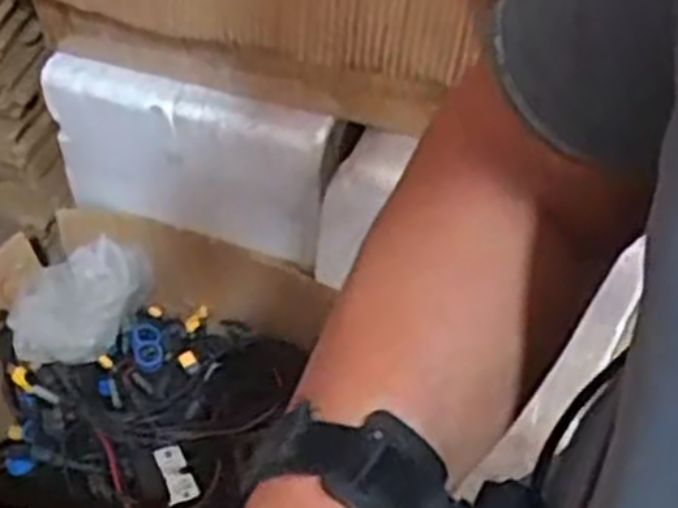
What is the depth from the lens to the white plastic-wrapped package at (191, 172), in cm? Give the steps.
Edge pixels: (41, 86), (335, 160)
Actual span across the view ≈ 30.0 cm
Span in pixels = √((335 − 41)² + (160 − 86)²) = 303 px
Focal length ≈ 1020 px
Depth = focal length × actual span ÷ span in pixels = 1020 × 30.0 ÷ 303 = 101.0 cm
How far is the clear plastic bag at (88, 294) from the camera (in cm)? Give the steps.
Edge pixels: (22, 362), (137, 247)
Actual span across the view ≈ 17.6 cm
Span in pixels = √((137 − 22)² + (362 − 247)²) = 163 px
Depth = focal length × actual span ÷ span in pixels = 1020 × 17.6 ÷ 163 = 110.1 cm
